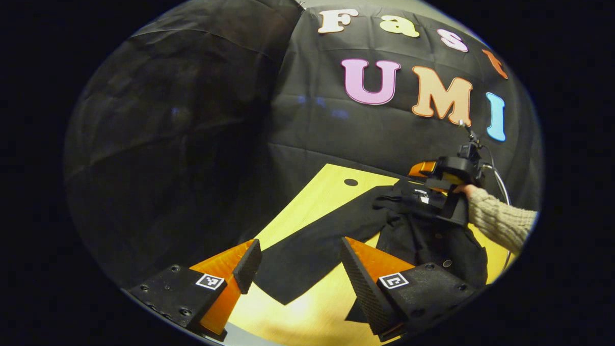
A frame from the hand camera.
### Tell which is farther away: pixel (377,129) or pixel (189,181).
Pixel (377,129).

### Distance from camera to pixel (329,147) minus distance to pixel (250,83): what is it? A rough figure will do.
11 inches.

### Pixel (222,84) is how far from the camera? A rough figure will do.
17 inches.

